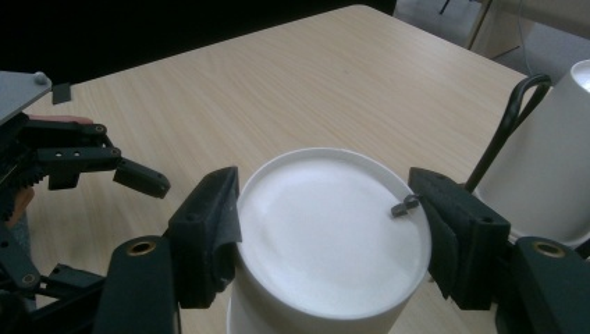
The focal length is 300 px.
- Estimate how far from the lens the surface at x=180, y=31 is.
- ~560 mm.
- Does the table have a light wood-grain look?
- Yes, it does.
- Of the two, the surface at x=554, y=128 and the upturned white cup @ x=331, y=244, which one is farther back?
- The surface at x=554, y=128.
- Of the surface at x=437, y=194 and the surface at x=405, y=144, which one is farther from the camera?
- The surface at x=405, y=144.
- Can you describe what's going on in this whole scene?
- A pair of dark gripper jaws sits on either side of a white, cup-like object at a pale wood-look table. Another white object stands on the right beside a bent black rod or handle, and a black mechanical linkage reaches in from the left. The area beyond the table's far left edge is very dark.
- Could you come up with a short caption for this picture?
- Robot gripper around a white cup
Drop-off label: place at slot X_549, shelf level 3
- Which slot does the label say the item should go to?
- X_549
